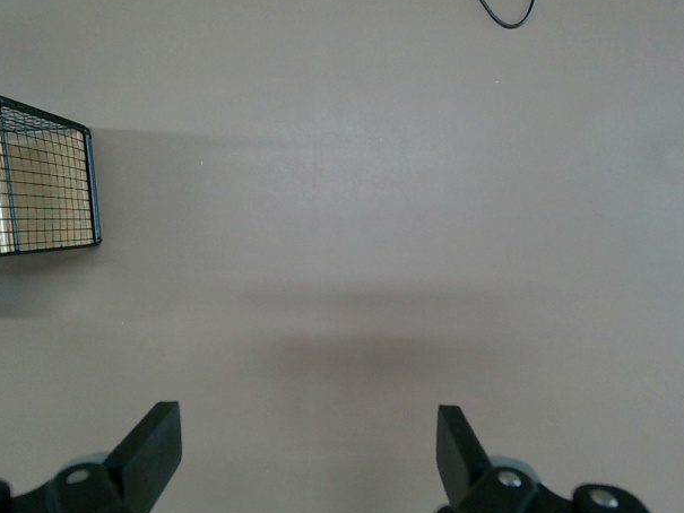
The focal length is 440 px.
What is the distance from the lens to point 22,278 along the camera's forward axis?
0.60m

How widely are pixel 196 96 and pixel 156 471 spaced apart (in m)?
0.53

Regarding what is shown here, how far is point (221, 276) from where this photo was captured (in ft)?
1.93

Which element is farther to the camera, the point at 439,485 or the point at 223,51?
the point at 439,485

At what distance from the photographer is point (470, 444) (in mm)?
120

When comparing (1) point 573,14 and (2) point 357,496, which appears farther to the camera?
(2) point 357,496

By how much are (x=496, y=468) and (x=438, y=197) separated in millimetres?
486

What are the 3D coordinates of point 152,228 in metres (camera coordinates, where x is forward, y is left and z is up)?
(0.584, 0.254, 0.037)

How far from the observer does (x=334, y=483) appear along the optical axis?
0.62 metres

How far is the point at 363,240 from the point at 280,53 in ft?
0.85

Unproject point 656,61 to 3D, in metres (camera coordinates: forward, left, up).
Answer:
(0.544, -0.394, 0.245)

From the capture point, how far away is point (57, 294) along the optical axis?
0.60m

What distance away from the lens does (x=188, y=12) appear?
0.55m

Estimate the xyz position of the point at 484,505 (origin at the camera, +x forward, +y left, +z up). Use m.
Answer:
(0.095, -0.031, -0.055)

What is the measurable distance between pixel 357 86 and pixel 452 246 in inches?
9.46

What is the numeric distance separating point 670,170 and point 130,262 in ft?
2.36

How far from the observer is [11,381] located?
2.007 feet

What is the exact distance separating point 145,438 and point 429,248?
0.49 m

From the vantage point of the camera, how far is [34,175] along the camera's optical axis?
0.55 metres

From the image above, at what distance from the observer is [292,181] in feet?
1.87

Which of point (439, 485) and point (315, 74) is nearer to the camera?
point (315, 74)
